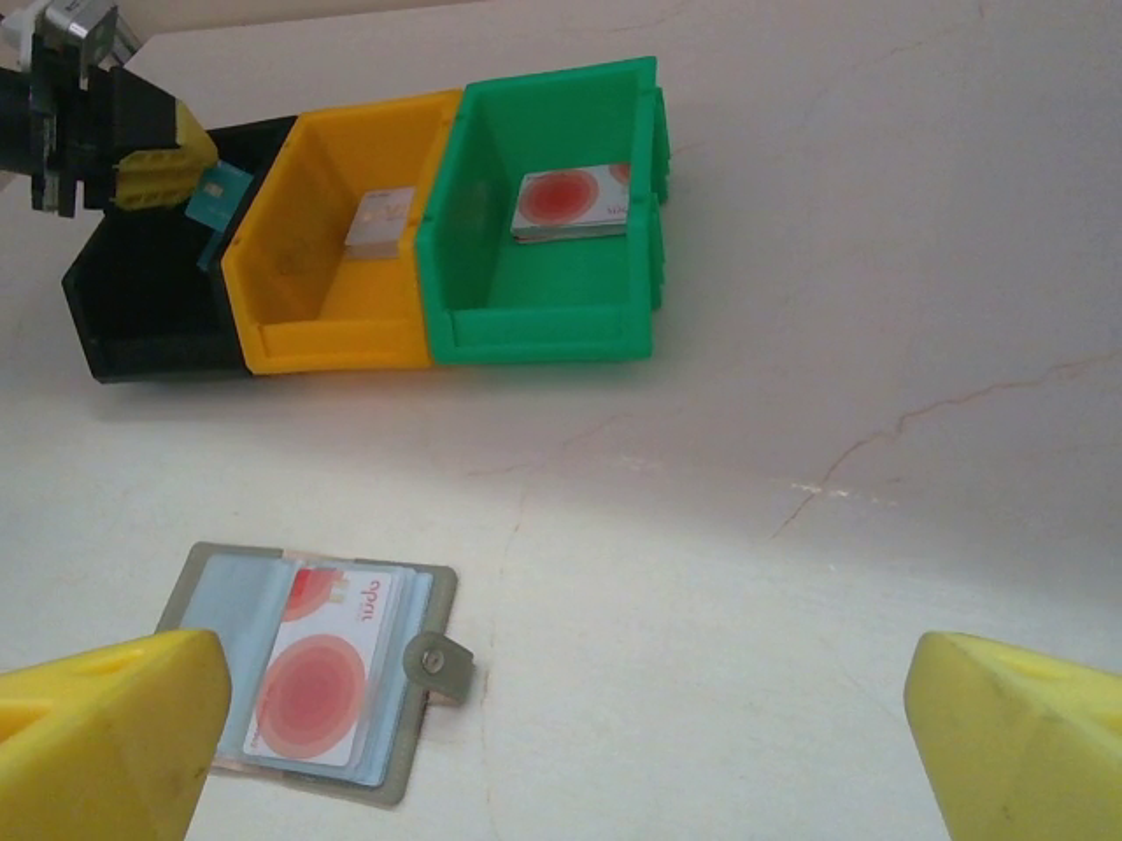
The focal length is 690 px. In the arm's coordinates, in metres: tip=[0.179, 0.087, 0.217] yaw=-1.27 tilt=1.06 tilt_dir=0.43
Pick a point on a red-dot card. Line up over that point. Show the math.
Red-dot card: at (312, 692)
Going straight down, the gripper lands at: (688, 797)
Gap right in the image ≈ -0.165 m
Gap up in the image ≈ 0.043 m
Image right, in the arm's axes = (cos(yaw), sin(yaw)) = (cos(-1.27), sin(-1.27)) = (0.296, -0.955)
Image up, in the arm's axes = (-sin(yaw), cos(yaw)) = (0.955, 0.296)
Move = gap right · image right + gap up · image up = -0.165 · (0.296, -0.955) + 0.043 · (0.955, 0.296) = (-0.008, 0.170) m
New position = tip + move = (0.179, 0.087) + (-0.008, 0.170) = (0.171, 0.257) m
Length of the move = √((-0.008)² + 0.170²) = 0.170 m
Lined up before the move (within 0.02 m)? 0.170 ≥ 0.02, so no
